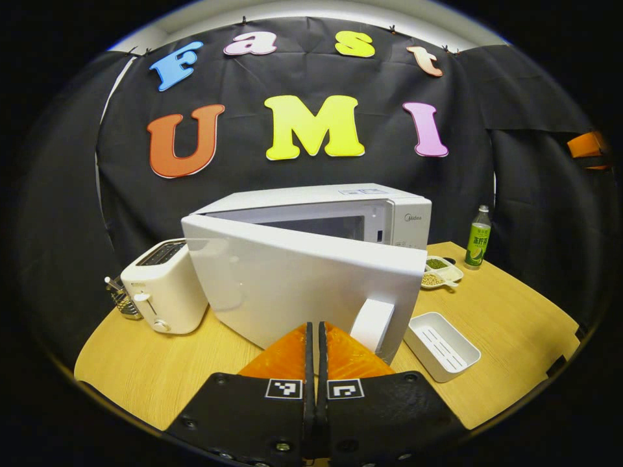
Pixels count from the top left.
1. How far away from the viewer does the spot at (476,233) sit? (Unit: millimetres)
431
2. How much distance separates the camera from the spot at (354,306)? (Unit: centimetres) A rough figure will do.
14
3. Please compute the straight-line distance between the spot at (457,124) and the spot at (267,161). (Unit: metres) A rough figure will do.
0.84
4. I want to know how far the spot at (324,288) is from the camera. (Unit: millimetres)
153
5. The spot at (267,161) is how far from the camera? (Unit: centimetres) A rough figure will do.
65
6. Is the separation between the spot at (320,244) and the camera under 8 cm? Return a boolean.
false
